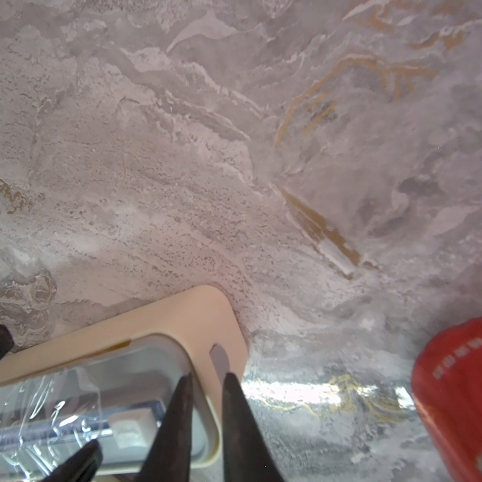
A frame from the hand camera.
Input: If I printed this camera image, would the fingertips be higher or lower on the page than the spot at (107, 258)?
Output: lower
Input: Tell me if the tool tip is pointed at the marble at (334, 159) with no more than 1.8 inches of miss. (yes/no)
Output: no
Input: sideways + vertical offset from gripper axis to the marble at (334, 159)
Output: 2.4 inches right, 2.4 inches up
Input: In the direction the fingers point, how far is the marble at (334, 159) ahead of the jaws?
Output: 2.6 inches
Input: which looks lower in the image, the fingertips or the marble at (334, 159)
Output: the fingertips
